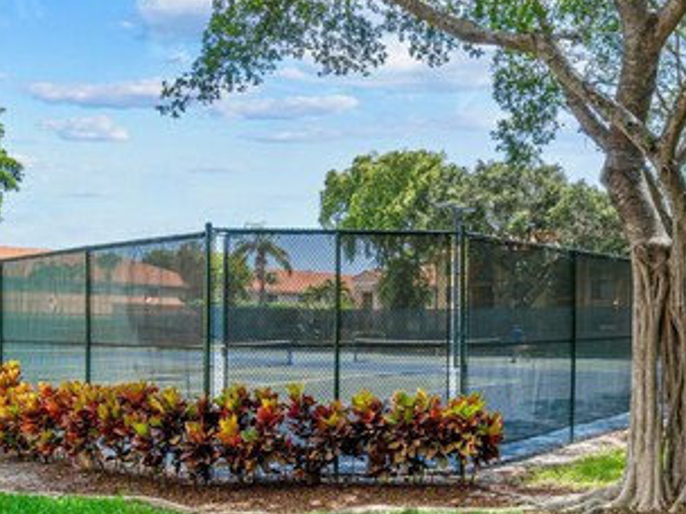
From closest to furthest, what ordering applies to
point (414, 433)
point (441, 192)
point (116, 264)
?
point (414, 433) < point (116, 264) < point (441, 192)

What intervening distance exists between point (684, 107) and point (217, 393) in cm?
510

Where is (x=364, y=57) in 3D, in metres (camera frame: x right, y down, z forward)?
(0.24, -2.06, 9.51)

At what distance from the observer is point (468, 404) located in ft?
26.1

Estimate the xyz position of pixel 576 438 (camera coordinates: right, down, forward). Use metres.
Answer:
(2.95, 2.29, 10.98)

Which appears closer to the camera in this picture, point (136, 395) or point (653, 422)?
point (653, 422)

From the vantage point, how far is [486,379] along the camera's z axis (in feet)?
29.8

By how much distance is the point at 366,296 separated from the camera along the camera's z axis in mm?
8739

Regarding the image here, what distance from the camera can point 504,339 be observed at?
9.31 m

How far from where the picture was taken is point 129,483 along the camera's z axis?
827 centimetres

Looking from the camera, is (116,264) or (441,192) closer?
(116,264)

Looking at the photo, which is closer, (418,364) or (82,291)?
(418,364)

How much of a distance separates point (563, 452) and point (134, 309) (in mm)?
5143

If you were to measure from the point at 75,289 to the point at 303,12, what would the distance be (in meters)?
4.70

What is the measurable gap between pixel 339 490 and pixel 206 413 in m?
1.40

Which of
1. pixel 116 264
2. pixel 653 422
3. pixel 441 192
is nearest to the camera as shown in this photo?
pixel 653 422

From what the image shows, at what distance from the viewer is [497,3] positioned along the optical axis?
26.7ft

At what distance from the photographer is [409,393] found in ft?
28.3

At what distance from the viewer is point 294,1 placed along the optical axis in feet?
28.9

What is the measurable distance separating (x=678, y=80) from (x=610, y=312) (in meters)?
3.15

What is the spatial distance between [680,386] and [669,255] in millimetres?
986

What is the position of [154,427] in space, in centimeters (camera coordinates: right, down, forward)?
(-171, 156, 823)

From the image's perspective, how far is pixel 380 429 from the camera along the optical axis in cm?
789
